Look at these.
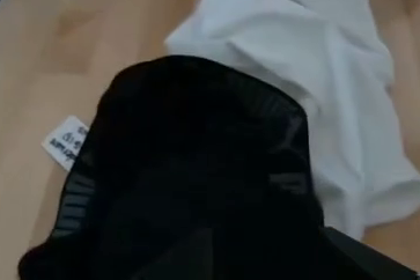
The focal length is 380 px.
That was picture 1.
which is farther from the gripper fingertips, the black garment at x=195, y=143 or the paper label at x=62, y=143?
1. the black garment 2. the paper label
2
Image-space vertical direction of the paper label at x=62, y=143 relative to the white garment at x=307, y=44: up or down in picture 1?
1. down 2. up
1
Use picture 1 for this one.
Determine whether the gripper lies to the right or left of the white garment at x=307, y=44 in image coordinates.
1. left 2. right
1
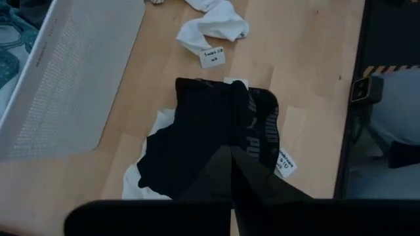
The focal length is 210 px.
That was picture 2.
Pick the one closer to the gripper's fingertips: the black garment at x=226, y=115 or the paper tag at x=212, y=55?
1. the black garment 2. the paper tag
1
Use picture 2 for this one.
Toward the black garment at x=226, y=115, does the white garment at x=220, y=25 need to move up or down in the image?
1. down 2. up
1
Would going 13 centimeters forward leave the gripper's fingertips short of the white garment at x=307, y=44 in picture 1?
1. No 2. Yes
2
